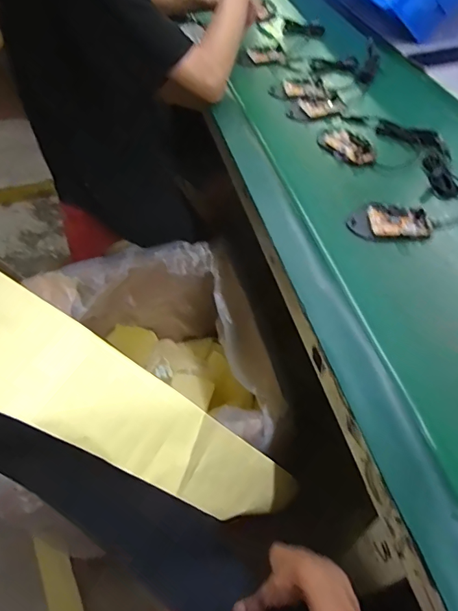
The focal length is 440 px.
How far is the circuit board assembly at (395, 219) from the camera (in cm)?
59.3
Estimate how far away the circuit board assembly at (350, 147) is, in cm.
70.6
